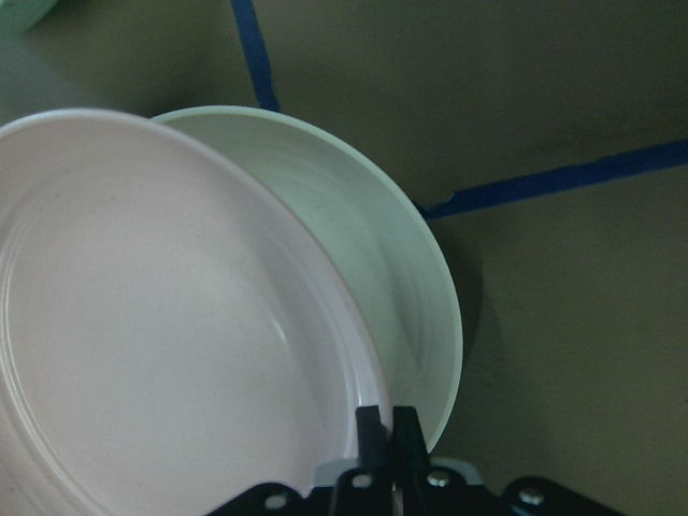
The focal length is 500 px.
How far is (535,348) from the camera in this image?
0.747ft

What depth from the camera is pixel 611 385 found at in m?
0.225

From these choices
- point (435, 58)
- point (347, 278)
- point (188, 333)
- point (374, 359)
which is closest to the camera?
point (374, 359)

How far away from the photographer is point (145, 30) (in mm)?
226

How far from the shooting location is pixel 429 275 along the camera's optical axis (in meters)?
0.206

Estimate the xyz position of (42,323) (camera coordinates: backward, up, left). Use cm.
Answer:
(-21.0, -2.7, 12.8)

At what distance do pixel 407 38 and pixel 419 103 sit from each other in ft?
0.088

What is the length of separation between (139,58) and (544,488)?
0.767 feet

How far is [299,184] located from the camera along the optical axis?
21.7 centimetres

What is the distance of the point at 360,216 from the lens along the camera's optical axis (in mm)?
215

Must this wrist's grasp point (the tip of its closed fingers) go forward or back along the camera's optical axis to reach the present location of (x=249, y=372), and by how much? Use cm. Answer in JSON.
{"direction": "forward", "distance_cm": 2.2}

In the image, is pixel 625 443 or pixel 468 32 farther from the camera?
pixel 625 443

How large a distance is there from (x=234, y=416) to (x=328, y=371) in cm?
4.5

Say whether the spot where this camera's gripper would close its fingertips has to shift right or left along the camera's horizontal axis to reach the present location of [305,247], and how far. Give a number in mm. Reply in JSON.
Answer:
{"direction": "left", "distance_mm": 25}

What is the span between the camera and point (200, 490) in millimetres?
198

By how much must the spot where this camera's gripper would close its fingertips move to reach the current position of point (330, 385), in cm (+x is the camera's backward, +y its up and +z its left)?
(-1.0, 1.5, 1.8)

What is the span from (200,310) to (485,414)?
14.5cm

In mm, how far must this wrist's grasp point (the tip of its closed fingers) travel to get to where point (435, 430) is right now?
65

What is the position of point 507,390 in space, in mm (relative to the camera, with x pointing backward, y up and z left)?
(-235, -62, -76)

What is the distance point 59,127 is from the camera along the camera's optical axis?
0.155 metres

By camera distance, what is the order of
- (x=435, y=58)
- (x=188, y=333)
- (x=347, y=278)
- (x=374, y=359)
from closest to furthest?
(x=374, y=359)
(x=188, y=333)
(x=435, y=58)
(x=347, y=278)

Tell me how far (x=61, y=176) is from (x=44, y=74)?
0.337 ft

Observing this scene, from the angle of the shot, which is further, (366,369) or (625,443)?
(625,443)

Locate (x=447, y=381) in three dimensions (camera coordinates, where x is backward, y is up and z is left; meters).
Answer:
(-0.213, -0.052, -0.043)

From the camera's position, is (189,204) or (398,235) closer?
(189,204)

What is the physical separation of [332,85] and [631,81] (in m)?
0.120

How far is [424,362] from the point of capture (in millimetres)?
222
